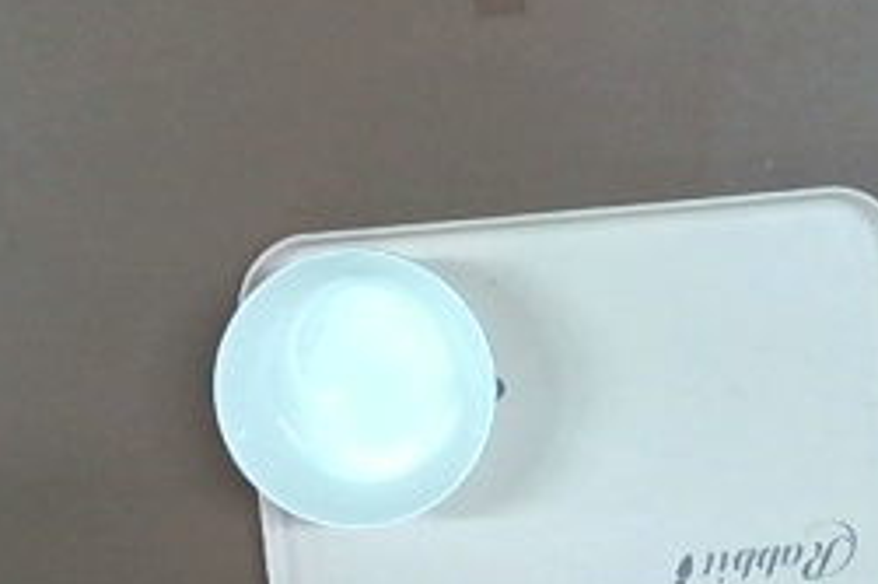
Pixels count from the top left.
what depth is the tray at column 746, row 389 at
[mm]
From the lens, the tray at column 746, row 389 is about 628 mm away.
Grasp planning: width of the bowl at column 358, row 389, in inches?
Width-wise, the bowl at column 358, row 389 comes in at 4.7 in.
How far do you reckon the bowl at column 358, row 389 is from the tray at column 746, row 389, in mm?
As the crow flies, the bowl at column 358, row 389 to the tray at column 746, row 389 is 179 mm.
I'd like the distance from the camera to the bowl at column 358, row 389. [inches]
The range from the camera to the bowl at column 358, row 389 is 24.0 in.
